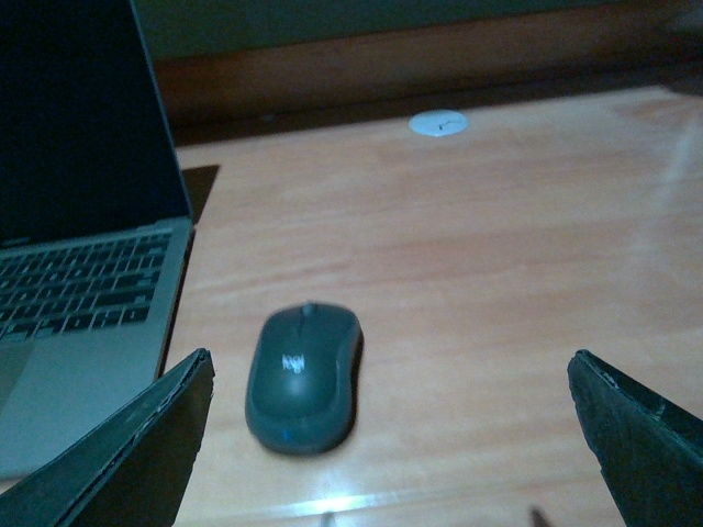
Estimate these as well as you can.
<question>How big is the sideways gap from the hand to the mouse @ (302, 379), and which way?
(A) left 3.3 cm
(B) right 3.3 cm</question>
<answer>(A)</answer>
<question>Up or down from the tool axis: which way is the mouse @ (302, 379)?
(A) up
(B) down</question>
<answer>(B)</answer>
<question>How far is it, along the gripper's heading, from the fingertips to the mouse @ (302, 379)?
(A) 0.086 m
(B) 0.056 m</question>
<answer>(A)</answer>
